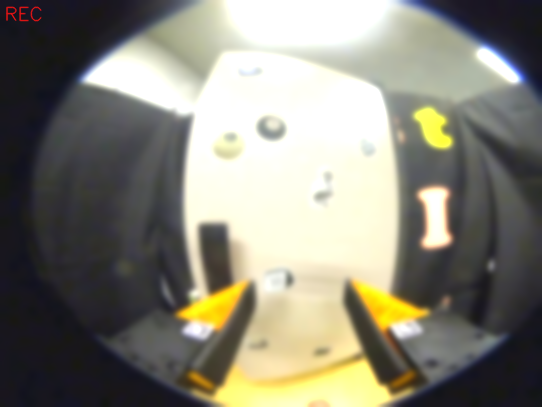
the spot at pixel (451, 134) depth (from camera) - 22.4 inches
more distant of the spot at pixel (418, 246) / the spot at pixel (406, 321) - The spot at pixel (418, 246)
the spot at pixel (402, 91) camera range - 27.9 inches
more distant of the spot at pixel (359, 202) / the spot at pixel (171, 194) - The spot at pixel (171, 194)
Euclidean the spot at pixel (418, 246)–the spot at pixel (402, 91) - 41.1 inches
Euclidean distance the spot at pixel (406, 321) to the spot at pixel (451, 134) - 45.3 inches
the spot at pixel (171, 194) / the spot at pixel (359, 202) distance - 39.5 inches
